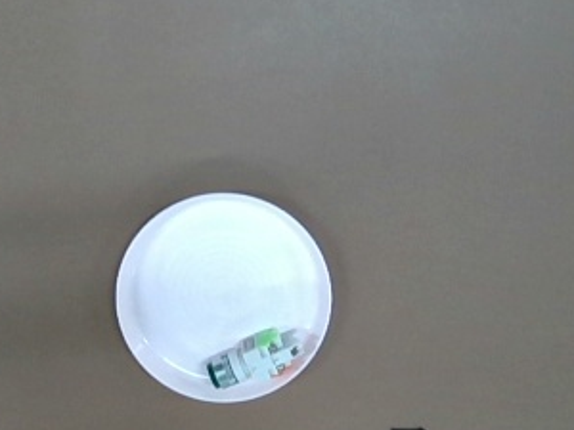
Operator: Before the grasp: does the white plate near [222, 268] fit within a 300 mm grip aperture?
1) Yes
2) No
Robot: 1) Yes
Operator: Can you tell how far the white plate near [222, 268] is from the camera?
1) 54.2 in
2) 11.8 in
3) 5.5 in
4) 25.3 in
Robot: 4) 25.3 in
